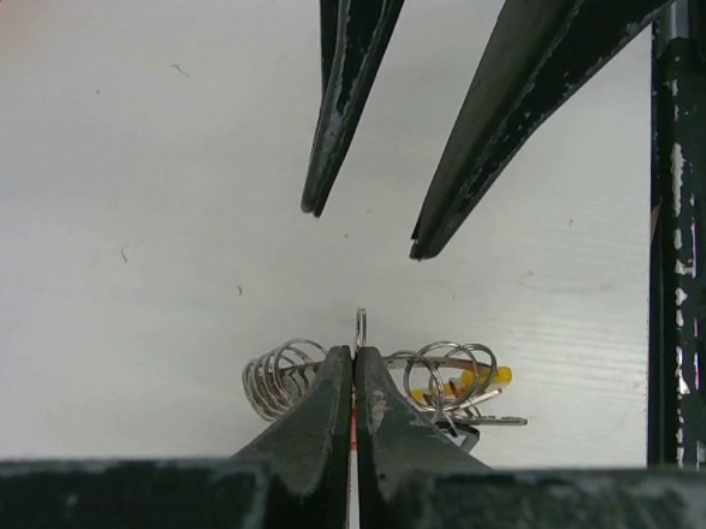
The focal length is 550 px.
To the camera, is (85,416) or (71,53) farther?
(71,53)

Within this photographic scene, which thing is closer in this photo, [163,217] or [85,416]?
[85,416]

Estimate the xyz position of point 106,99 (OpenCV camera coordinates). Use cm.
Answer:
(-16.7, -11.1, 37.9)

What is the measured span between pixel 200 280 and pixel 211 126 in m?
0.105

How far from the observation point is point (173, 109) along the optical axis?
0.370m

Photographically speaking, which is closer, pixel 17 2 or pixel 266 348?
pixel 266 348

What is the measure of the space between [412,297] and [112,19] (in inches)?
11.74

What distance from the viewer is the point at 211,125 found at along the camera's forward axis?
14.29 inches

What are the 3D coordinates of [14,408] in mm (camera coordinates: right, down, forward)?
(-192, 82, 311)

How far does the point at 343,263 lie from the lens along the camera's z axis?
32.1cm

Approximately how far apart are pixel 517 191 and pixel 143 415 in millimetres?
248

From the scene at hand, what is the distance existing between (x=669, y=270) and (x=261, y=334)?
23.0cm

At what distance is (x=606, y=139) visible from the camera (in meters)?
0.332

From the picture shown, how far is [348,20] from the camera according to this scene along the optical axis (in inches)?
4.06

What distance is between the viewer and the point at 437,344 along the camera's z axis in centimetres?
29.4

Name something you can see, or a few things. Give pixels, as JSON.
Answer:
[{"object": "keyring", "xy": [276, 379]}]

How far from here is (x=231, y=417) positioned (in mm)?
297

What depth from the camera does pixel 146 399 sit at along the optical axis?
1.003 feet
